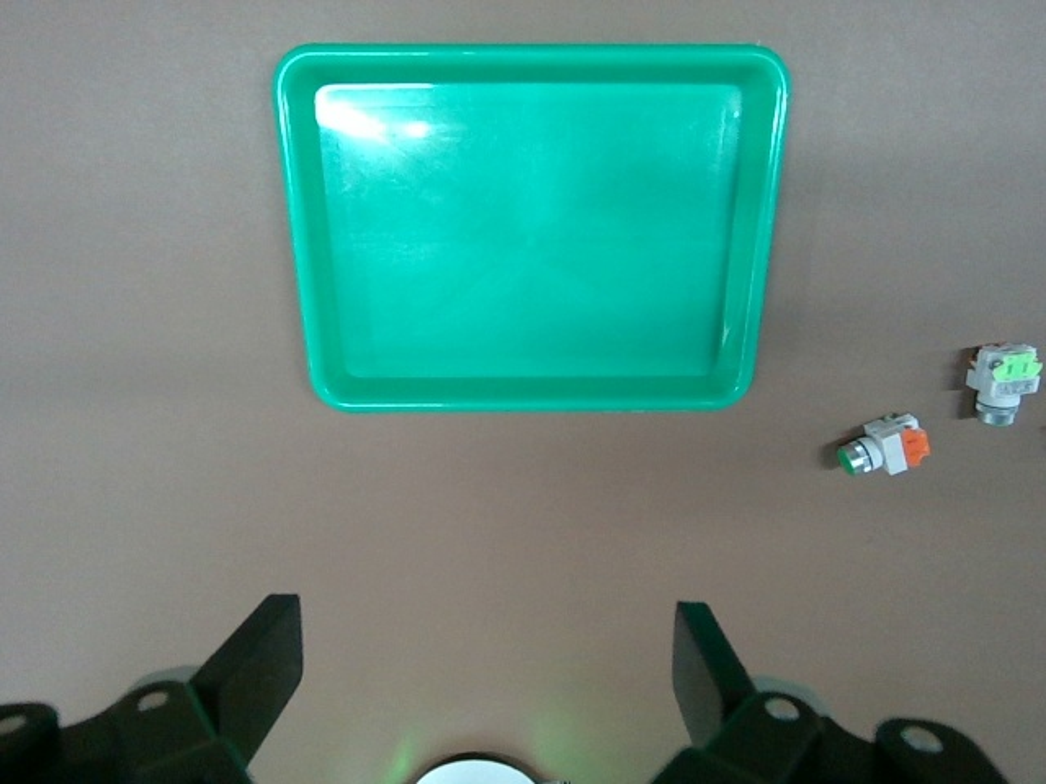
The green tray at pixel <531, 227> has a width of 336 millimetres.
